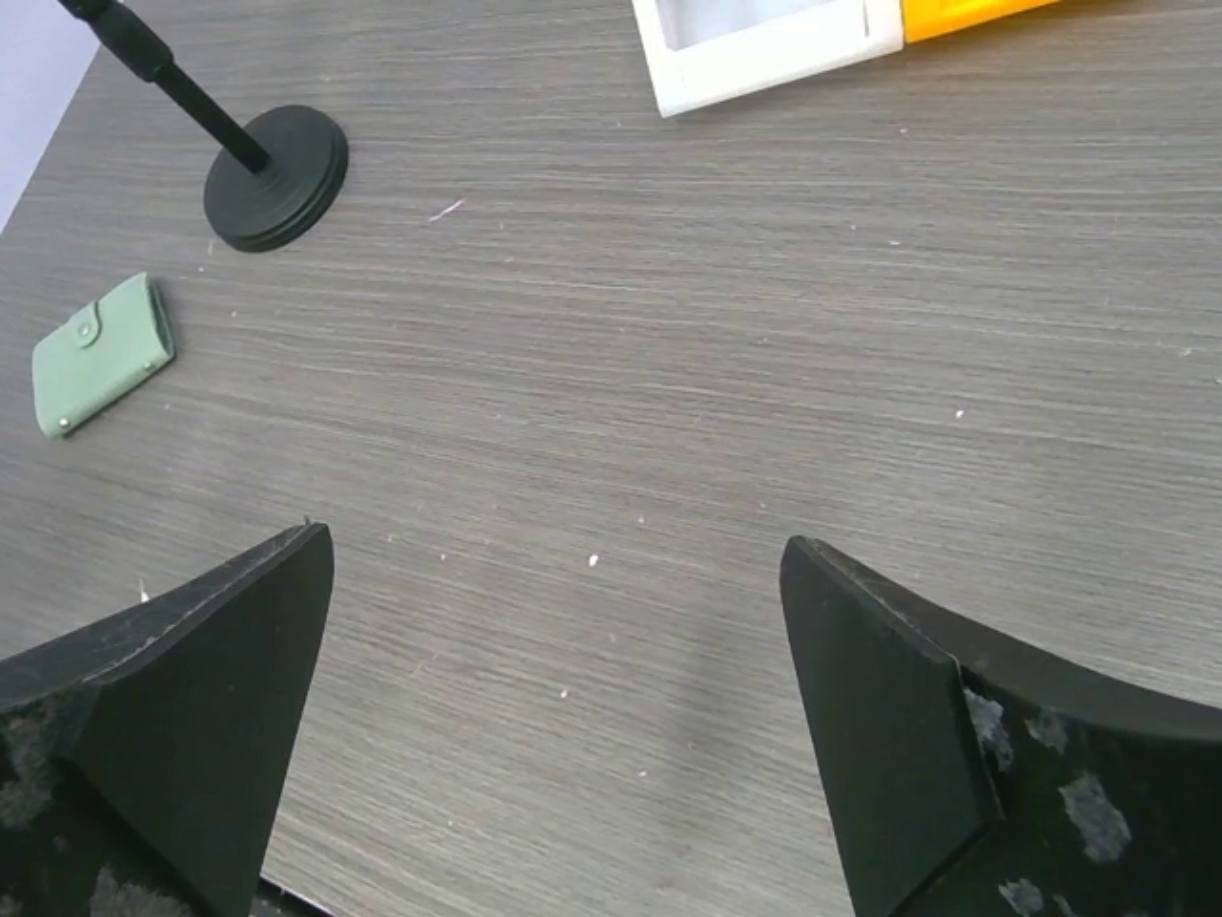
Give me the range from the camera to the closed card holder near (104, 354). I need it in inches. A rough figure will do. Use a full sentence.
The closed card holder near (104, 354) lies at roughly 22 in from the camera.
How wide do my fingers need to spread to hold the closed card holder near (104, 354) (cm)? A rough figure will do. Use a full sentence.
The true width of the closed card holder near (104, 354) is 11 cm.
